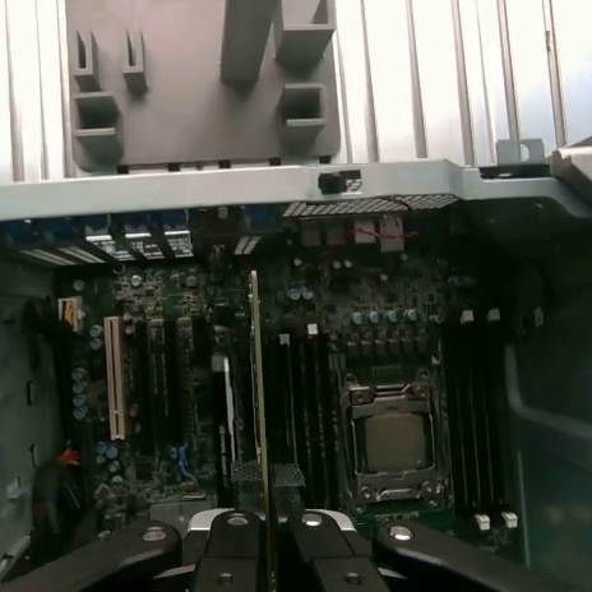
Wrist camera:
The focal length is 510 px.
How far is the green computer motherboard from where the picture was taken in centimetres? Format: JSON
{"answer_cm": 37.3}
